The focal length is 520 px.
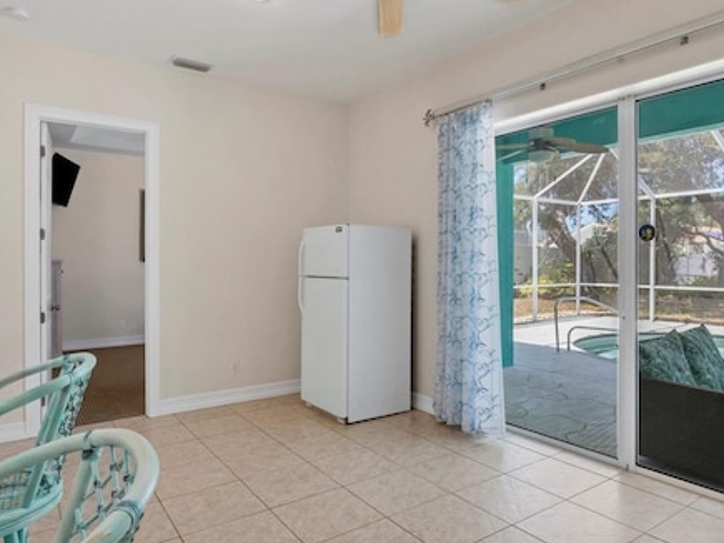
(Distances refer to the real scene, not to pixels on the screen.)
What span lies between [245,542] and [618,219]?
2552mm

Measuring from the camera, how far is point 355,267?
12.9 ft

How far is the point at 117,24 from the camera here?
3.46 m

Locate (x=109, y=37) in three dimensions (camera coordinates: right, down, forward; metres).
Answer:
(-1.73, -1.62, 3.68)

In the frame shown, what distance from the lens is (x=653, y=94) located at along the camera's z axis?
8.88 ft

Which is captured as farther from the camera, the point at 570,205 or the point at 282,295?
the point at 282,295

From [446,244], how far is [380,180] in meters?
1.21

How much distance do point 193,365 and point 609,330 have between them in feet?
10.5

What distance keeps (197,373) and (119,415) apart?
0.64m

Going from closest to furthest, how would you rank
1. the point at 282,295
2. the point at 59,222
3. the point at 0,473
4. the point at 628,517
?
the point at 0,473 < the point at 628,517 < the point at 282,295 < the point at 59,222

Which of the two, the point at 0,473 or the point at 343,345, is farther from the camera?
the point at 343,345

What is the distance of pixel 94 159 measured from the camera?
7.51 meters

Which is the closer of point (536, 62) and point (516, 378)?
point (536, 62)

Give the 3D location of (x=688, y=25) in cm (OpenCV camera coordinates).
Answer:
(159, -119, 237)

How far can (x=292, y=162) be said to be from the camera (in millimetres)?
4873

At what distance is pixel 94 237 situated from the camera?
24.8 ft

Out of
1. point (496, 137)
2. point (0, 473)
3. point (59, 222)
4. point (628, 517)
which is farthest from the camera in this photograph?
point (59, 222)

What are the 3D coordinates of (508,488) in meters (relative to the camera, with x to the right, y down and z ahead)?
(0.80, 1.17, 2.82)

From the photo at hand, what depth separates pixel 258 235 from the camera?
473cm

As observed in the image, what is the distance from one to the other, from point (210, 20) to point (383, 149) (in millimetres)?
1819

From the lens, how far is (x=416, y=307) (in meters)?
4.33

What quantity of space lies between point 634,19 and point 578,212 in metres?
1.13

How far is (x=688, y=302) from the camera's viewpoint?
8.75 feet
